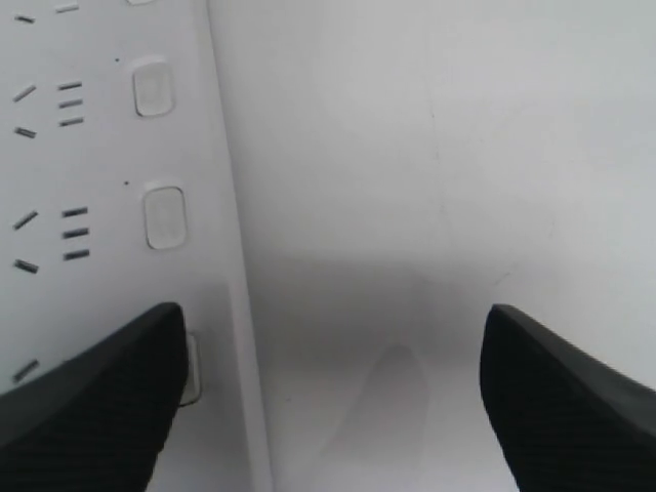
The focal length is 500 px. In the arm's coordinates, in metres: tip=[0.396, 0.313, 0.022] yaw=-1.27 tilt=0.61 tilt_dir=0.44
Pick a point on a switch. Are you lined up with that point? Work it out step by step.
Switch: pixel (191, 369)
Spot straight below the gripper: (341, 361)
Gap right in the picture ~ -0.030 m
Gap up in the picture ~ -0.001 m
Picture right, in the arm's axes = (cos(yaw), sin(yaw)) = (cos(-1.27), sin(-1.27)) = (0.296, -0.955)
Picture up, in the arm's axes = (-sin(yaw), cos(yaw)) = (0.955, 0.296)
Move = gap right * picture right + gap up * picture up = -0.030 * (0.296, -0.955) + (-0.001) * (0.955, 0.296) = (-0.010, 0.028) m
Target = tip + move = (0.396, 0.313) + (-0.010, 0.028) = (0.386, 0.341) m
Distance to move = sqrt((-0.010)**2 + 0.028**2) = 0.030 m
Lined up (within 0.02 m)? 0.030 >= 0.02, so no
